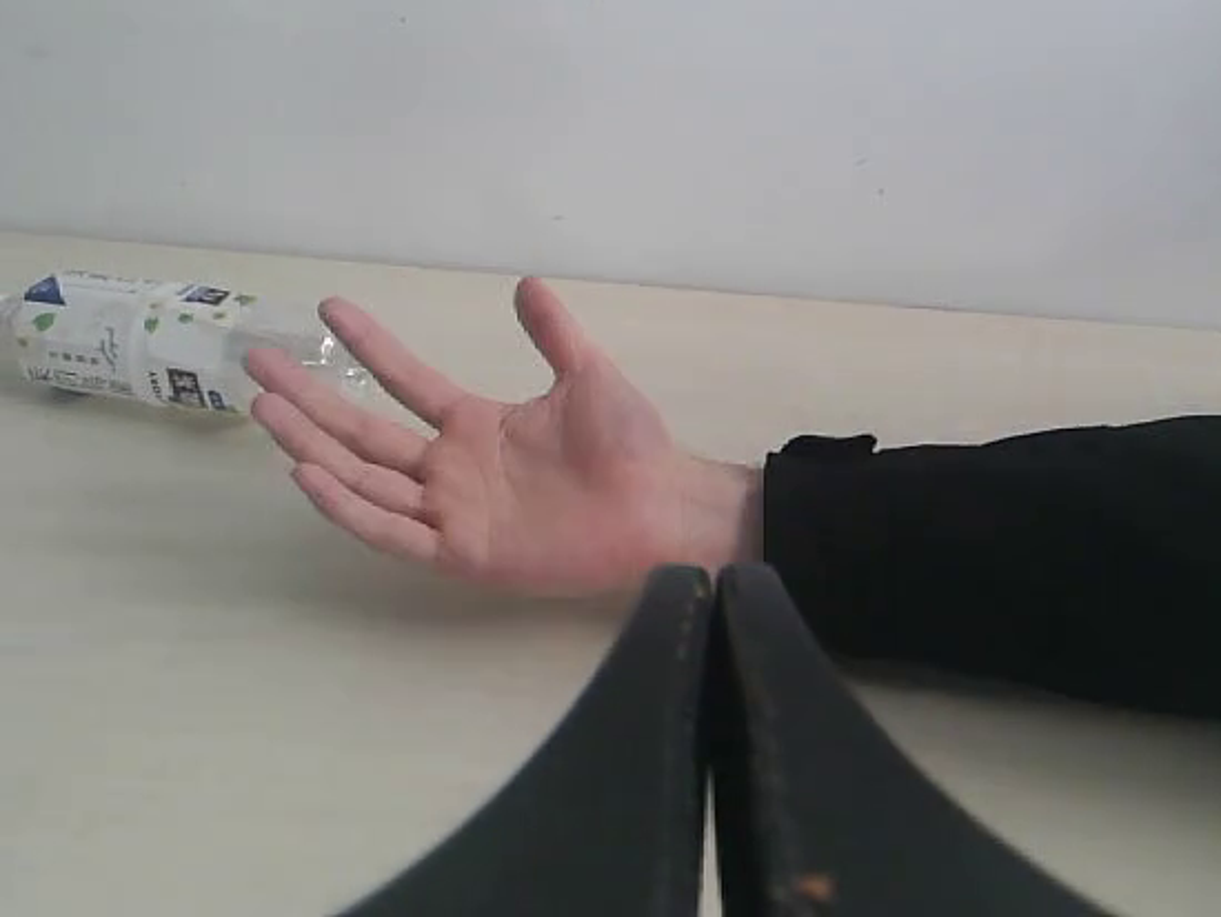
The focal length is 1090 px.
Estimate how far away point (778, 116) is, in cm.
66.4
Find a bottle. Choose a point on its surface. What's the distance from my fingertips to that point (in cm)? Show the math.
Where the fingertips would meet: at (721, 648), depth ≈ 12.0 cm
Bottle: at (145, 340), depth ≈ 54.9 cm
Forward = object depth - fingertip depth = 54.9 - 12.0 = 42.9 cm
Right of the fingertips ≈ -28.1 cm
Down from the fingertips ≈ -3.4 cm
Straight-line distance = sqrt(forward^2 + right^2 + down^2) = sqrt(42.9^2 + (-28.1)^2 + (-3.4)^2) = 51.4 cm
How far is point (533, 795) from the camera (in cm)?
7.4
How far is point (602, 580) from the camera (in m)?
0.379
